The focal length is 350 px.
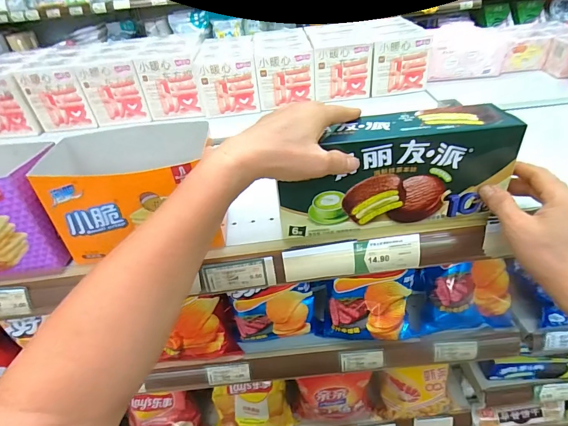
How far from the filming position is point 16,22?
63.23 inches

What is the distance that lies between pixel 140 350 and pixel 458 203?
0.318 m

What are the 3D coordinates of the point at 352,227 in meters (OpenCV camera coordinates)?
(0.073, 0.015, 0.368)

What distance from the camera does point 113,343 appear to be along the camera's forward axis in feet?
0.719

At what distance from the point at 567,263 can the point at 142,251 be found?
0.331 m

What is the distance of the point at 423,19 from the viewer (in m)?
1.631

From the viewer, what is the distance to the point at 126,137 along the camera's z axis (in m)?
0.377

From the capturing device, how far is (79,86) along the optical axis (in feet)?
2.139

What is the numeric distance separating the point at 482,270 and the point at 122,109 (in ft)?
2.271

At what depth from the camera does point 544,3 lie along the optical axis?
1.618 m

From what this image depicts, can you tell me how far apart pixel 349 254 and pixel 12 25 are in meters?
2.114

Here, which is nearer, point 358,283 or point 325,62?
point 358,283

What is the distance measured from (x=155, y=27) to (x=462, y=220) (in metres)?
1.851

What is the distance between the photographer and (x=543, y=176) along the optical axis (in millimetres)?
314

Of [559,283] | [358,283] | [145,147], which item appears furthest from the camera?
[358,283]

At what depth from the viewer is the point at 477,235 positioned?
14.40 inches

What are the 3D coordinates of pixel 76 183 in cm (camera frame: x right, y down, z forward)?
(-18.5, -2.6, 30.9)

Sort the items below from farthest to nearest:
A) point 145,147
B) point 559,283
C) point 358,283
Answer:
1. point 358,283
2. point 145,147
3. point 559,283

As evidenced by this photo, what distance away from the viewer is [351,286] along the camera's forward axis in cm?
44.5

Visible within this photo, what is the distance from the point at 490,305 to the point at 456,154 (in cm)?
26.6

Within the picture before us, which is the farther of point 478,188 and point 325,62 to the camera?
point 325,62

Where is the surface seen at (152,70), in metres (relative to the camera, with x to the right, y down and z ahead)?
(-0.244, -0.265, 0.641)

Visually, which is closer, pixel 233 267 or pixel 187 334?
pixel 233 267
